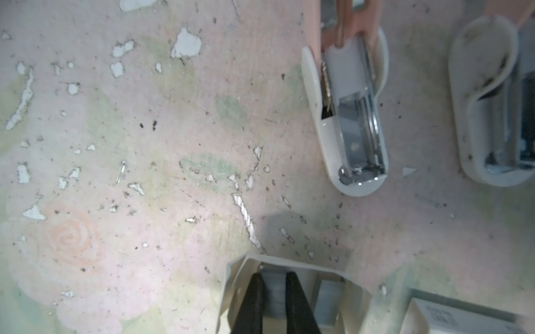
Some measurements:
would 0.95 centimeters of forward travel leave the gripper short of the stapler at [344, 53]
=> Yes
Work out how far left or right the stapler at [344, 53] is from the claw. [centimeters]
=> 2.9 centimeters to the right
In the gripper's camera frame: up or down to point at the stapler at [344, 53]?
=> Up
